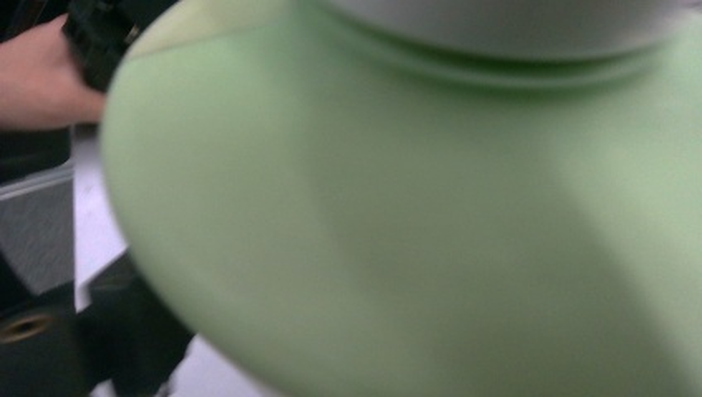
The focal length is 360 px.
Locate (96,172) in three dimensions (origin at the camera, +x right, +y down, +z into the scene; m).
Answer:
(-0.193, -0.019, 0.272)

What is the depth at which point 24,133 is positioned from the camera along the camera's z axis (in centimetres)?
27.9

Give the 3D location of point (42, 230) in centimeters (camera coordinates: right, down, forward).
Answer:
(-86.9, 9.3, 100.8)

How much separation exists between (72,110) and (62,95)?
10mm

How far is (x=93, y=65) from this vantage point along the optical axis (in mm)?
225

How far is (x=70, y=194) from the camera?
1.088 m

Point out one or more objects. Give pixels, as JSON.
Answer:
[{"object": "green bottle", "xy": [398, 215]}]

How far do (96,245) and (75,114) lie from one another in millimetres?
91

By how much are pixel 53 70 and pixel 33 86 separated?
0.053 ft

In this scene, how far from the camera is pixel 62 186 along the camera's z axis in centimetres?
110.9

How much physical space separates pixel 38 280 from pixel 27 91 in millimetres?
947

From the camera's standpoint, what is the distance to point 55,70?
0.780 ft

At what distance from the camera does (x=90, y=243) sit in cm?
23.3

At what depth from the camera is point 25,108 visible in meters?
0.235

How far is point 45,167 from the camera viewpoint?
295 mm
